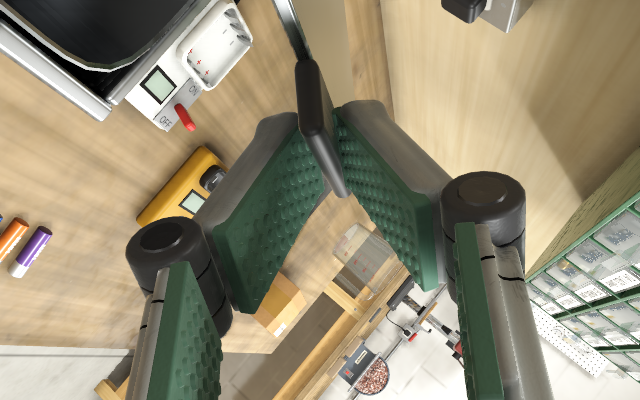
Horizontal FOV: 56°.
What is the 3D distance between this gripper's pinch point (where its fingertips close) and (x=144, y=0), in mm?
177

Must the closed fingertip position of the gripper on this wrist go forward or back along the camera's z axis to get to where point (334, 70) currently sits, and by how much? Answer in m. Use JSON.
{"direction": "forward", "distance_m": 0.032}

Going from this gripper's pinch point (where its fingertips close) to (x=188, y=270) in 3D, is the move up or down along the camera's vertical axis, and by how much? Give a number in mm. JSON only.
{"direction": "down", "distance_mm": 23}

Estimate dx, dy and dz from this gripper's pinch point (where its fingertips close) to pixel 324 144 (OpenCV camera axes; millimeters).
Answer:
(-1, -4, -15)

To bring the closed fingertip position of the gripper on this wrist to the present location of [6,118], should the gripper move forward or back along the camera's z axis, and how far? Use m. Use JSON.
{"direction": "forward", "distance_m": 0.271}

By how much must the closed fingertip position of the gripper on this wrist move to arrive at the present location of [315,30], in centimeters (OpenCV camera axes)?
(-0.3, -3.3, -0.6)

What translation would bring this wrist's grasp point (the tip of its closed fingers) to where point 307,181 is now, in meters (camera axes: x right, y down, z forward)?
(-0.005, 0.005, 0.001)

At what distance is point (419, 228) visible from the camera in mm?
120

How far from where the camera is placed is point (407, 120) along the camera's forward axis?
1.127m

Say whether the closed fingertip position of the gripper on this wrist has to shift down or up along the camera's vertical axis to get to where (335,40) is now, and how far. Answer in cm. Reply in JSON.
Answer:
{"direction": "up", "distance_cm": 4.6}

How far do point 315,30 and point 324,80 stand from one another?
0.51 inches

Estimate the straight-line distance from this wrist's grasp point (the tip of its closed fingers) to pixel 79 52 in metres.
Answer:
0.158

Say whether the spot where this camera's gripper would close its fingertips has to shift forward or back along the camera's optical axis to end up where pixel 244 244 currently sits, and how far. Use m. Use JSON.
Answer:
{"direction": "back", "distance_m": 0.031}

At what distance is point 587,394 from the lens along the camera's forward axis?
3.299 m

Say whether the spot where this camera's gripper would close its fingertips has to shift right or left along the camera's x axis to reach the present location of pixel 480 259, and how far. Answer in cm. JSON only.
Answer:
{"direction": "right", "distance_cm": 2.5}

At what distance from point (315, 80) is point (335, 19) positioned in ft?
0.299

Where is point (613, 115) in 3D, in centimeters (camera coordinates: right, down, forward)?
(30.4, -8.8, 62.7)

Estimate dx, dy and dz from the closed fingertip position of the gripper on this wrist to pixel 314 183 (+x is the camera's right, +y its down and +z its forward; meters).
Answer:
(-0.004, 0.005, 0.005)

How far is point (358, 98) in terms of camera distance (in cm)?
95.6
